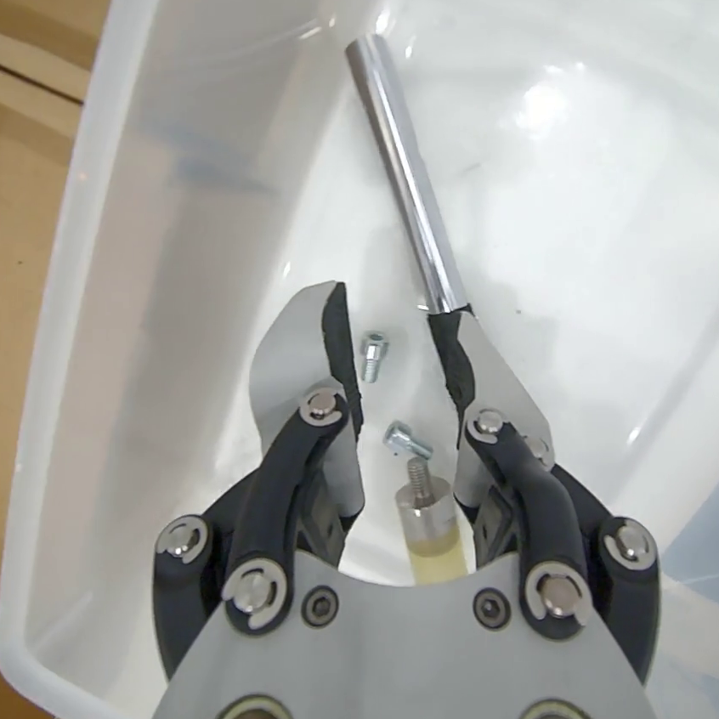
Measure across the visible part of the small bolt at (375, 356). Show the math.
True span ≈ 2.2 cm
Endpoints: (375, 331), (375, 382)
Apparent span = 382 - 331 = 51 px
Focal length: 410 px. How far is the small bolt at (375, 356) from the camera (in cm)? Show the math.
Distance from the camera = focal length · true span / apparent span = 410 · 2.2 / 51 = 17.7 cm
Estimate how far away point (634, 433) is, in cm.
17.2
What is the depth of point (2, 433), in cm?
19.9
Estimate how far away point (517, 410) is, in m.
0.099
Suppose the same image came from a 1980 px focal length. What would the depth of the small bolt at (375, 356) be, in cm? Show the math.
Distance from the camera = focal length · true span / apparent span = 1980 · 2.2 / 51 = 85.4 cm
